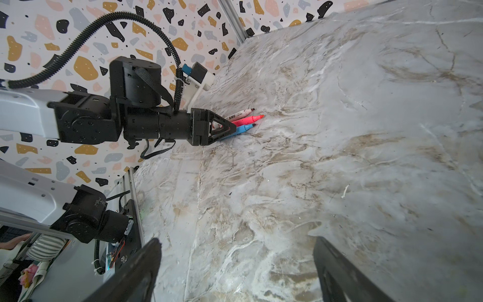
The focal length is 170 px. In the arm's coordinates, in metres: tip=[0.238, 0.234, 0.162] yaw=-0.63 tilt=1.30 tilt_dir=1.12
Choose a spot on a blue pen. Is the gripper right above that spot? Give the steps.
Blue pen: pixel (240, 129)
Going straight down, the gripper lands at: (309, 284)
Gap right in the picture ≈ -0.070 m
Gap up in the picture ≈ 0.278 m
Picture right, in the arm's axes = (cos(yaw), sin(yaw)) = (cos(-0.63), sin(-0.63)) = (0.808, -0.589)
Picture up, in the arm's axes = (-sin(yaw), cos(yaw)) = (0.589, 0.808)
Move = gap right * picture right + gap up * picture up = -0.070 * (0.808, -0.589) + 0.278 * (0.589, 0.808) = (0.107, 0.266) m
New position = tip + move = (0.238, 0.234) + (0.107, 0.266) = (0.345, 0.500) m
Distance to move = sqrt(0.107^2 + 0.266^2) = 0.287 m
Lined up (within 0.02 m)? 0.287 >= 0.02, so no
